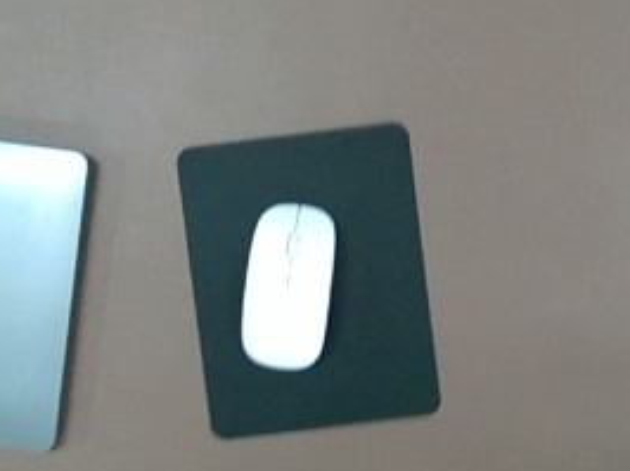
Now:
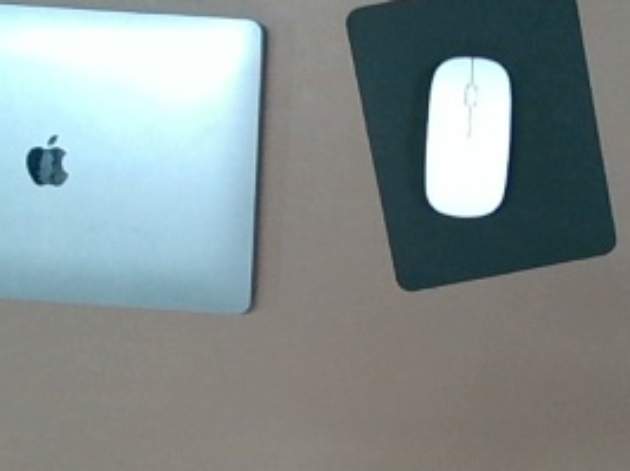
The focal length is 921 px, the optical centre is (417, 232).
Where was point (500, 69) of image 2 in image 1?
[327, 219]
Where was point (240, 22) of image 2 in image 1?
[67, 153]
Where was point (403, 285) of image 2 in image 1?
[217, 432]
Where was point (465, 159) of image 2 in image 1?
[283, 308]
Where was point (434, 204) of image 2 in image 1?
[250, 353]
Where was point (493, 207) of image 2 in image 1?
[312, 358]
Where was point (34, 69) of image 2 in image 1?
out of view
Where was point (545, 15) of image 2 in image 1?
[379, 167]
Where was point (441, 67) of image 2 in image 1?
[267, 213]
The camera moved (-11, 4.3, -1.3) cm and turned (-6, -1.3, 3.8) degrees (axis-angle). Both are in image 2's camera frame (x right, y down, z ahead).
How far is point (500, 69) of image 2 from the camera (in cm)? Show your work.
In image 1: (327, 219)
Lens distortion: small
Without the rotation = (327, 219) rotated by (6, 1.3, -3.8) degrees = (344, 128)
Disparity in x = 344 - 500 = -156 px
Pixels from centre = 344 - 417 = -73 px
Depth = (focal length × move right - pixels from centre × move ahead) / disparity = (921 × (-11) - (-73) × (-1.3)) / (-156) = (-10131 - 94.9) / (-156) = -10225.9 / (-156) = 65.6 cm
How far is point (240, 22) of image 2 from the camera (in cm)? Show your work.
In image 1: (67, 153)
Lens distortion: small
Without the rotation = (67, 153) rotated by (6, 1.3, -3.8) degrees = (79, 79)
Disparity in x = 79 - 240 = -161 px
Pixels from centre = 79 - 417 = -338 px
Depth = (focal length × move right - pixels from centre × move ahead) / disparity = (921 × (-11) - (-338) × (-1.3)) / (-161) = (-10131 - 439.4) / (-161) = -10570.4 / (-161) = 65.7 cm
